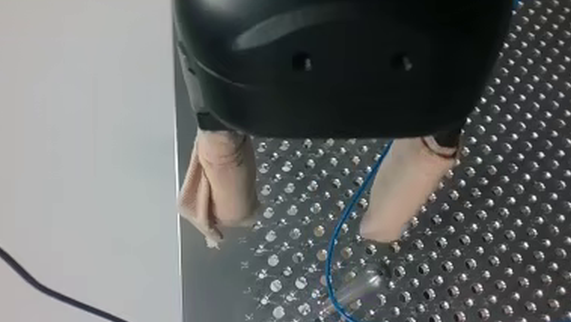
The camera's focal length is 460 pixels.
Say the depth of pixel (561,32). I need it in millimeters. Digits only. 470
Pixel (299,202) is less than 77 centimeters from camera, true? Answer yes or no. yes
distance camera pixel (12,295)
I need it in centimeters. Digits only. 34.0
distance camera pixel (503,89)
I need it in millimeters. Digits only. 439
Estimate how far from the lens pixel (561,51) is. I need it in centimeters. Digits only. 46.1
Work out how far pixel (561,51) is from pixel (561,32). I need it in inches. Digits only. 1.0
